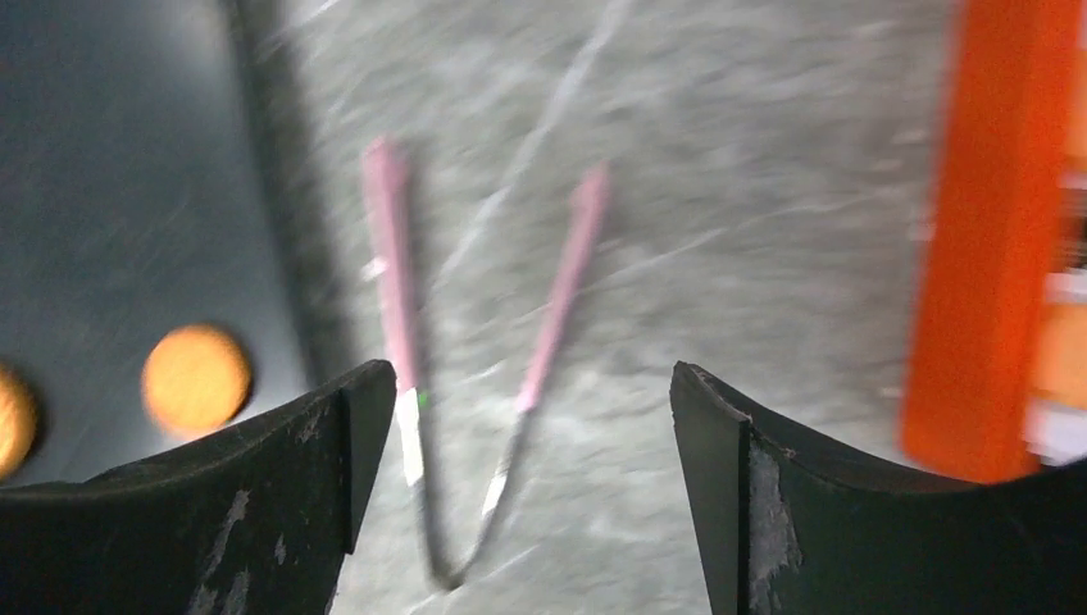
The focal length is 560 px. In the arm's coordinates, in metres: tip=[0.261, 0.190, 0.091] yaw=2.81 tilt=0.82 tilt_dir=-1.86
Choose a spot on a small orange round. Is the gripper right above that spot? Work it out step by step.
Small orange round: at (198, 377)
Where the gripper would land: (549, 338)
Offset right in the picture ≈ -0.145 m
Offset up in the picture ≈ -0.016 m
Picture right, in the arm's axes = (cos(yaw), sin(yaw)) = (cos(2.81), sin(2.81)) = (-0.946, 0.326)
Picture up, in the arm's axes = (-sin(yaw), cos(yaw)) = (-0.326, -0.946)
Move = offset right × picture right + offset up × picture up = -0.145 × (-0.946, 0.326) + (-0.016) × (-0.326, -0.946) = (0.142, -0.032) m
New position = tip + move = (0.261, 0.190) + (0.142, -0.032) = (0.403, 0.158) m
Length of the move = √(0.142² + (-0.032)²) = 0.146 m
Lined up (within 0.02 m)? 0.146 ≥ 0.02, so no
